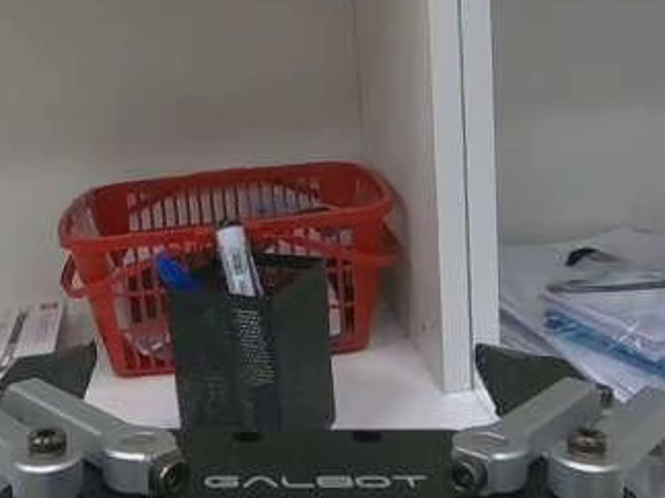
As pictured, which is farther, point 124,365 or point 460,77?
point 124,365

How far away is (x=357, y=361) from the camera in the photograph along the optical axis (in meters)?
0.60

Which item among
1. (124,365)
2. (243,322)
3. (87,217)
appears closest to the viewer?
(243,322)

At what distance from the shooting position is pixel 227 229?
0.50 m

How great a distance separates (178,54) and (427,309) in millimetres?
312

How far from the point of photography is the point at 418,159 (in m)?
0.55

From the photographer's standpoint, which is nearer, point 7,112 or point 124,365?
point 124,365

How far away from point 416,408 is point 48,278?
375 millimetres

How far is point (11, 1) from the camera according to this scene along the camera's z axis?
0.65 metres

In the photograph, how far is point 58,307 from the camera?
0.68m

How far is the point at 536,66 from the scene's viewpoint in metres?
0.74

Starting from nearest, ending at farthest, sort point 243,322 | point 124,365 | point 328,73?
point 243,322 < point 124,365 < point 328,73

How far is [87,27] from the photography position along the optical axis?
665 mm

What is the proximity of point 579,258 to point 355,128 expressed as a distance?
0.722ft

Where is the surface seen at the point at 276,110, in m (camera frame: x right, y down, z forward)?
(-0.051, -0.125, 0.716)

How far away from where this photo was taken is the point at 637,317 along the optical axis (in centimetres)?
55.5

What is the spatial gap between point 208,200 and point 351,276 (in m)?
0.19

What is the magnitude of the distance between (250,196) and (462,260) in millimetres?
259

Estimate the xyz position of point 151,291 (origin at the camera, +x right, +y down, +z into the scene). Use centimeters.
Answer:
(-12.9, 3.0, 56.4)

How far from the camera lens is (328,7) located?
697 mm

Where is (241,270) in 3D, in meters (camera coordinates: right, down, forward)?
(-0.056, 0.013, 0.493)

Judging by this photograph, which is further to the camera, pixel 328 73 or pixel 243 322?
pixel 328 73

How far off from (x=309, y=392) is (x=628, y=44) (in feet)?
1.56
